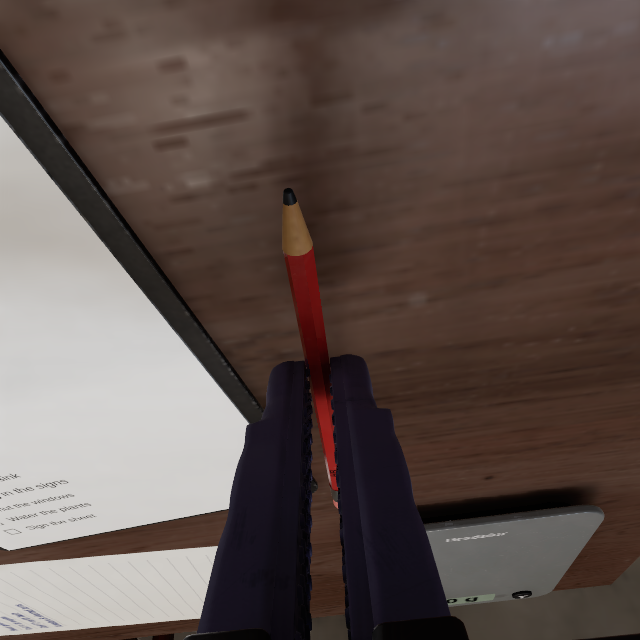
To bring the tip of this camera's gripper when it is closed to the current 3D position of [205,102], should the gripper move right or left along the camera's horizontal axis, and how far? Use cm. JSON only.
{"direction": "left", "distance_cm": 3.0}

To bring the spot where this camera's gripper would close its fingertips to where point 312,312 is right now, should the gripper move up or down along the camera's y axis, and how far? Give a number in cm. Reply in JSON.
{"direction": "up", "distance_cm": 2.2}

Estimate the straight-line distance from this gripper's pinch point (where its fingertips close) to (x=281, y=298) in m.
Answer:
0.040

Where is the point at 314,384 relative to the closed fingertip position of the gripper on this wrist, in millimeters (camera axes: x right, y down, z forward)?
(-2, 1, -2)

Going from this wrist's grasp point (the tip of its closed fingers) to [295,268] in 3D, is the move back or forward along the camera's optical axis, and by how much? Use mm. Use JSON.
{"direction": "back", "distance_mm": 40}

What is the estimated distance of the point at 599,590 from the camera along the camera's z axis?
5.186ft

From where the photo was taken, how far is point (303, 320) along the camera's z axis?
0.141m

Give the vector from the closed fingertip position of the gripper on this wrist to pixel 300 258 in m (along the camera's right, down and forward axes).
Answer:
(-0.005, -0.035, -0.043)

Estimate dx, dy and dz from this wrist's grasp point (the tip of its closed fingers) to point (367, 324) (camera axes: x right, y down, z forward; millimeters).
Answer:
(19, -18, 39)

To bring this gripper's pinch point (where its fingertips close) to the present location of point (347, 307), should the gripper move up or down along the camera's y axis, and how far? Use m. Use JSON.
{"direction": "up", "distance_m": 0.025}

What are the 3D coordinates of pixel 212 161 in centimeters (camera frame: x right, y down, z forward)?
(-3.1, -4.5, 14.8)

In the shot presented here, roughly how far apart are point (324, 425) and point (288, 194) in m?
0.096

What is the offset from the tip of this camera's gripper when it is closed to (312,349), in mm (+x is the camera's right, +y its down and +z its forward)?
(-2, -11, -16)

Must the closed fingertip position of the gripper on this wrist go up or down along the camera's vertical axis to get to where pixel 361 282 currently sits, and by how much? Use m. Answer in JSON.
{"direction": "up", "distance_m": 0.034}

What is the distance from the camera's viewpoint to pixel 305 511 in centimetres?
10.1

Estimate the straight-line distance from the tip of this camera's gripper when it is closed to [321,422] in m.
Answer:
0.022

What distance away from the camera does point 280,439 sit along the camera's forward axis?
0.119 m

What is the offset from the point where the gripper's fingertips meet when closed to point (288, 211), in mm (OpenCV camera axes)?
(-7, -44, -51)
